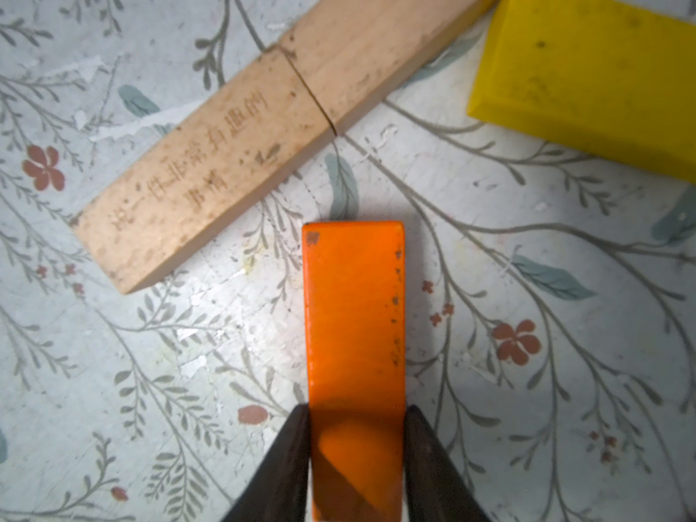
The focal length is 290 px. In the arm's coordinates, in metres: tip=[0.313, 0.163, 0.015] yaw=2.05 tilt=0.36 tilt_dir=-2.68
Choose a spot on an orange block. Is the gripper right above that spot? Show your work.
Orange block: at (353, 254)
Where the gripper would land: (361, 423)
Gap right in the picture ≈ -0.003 m
Gap up in the picture ≈ 0.052 m
Picture right, in the arm's axes = (cos(yaw), sin(yaw)) = (cos(2.05), sin(2.05)) = (-0.461, 0.887)
Picture up, in the arm's axes = (-sin(yaw), cos(yaw)) = (-0.887, -0.461)
Move = gap right × picture right + gap up × picture up = -0.003 × (-0.461, 0.887) + 0.052 × (-0.887, -0.461) = (-0.045, -0.027) m
New position = tip + move = (0.313, 0.163) + (-0.045, -0.027) = (0.268, 0.136) m
Distance to move = √((-0.045)² + (-0.027)²) = 0.052 m
Lined up (within 0.02 m)? 0.052 ≥ 0.02, so no
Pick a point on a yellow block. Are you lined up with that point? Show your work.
Yellow block: at (626, 84)
Where the gripper would land: (361, 423)
Gap right in the picture ≈ 0.067 m
Gap up in the picture ≈ 0.094 m
Picture right, in the arm's axes = (cos(yaw), sin(yaw)) = (cos(2.05), sin(2.05)) = (-0.461, 0.887)
Picture up, in the arm's axes = (-sin(yaw), cos(yaw)) = (-0.887, -0.461)
Move = gap right × picture right + gap up × picture up = 0.067 × (-0.461, 0.887) + 0.094 × (-0.887, -0.461) = (-0.114, 0.016) m
New position = tip + move = (0.313, 0.163) + (-0.114, 0.016) = (0.199, 0.179) m
Distance to move = √((-0.114)² + 0.016²) = 0.115 m
Lined up (within 0.02 m)? 0.115 ≥ 0.02, so no
